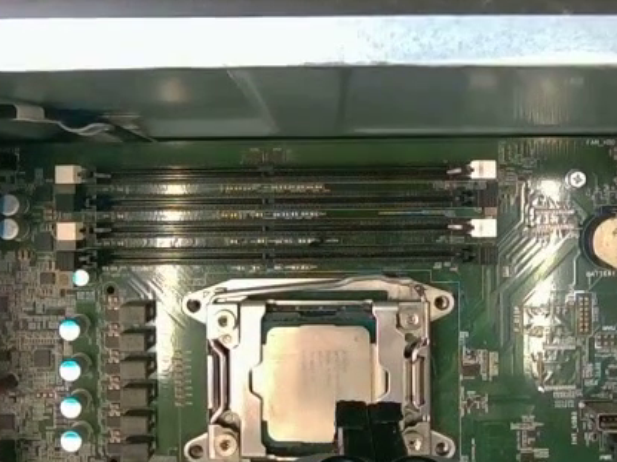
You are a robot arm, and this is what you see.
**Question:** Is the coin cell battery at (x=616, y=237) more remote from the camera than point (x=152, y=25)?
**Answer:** Yes.

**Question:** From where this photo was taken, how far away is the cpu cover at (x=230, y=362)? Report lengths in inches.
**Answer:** Approximately 8.7 in.

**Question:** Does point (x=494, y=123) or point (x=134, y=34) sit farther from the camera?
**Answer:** Point (x=494, y=123).

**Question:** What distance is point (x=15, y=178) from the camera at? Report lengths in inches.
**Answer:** Approximately 9.0 in.

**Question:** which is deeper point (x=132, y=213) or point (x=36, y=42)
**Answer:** Point (x=132, y=213).

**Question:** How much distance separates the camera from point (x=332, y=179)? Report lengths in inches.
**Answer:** Approximately 8.8 in.

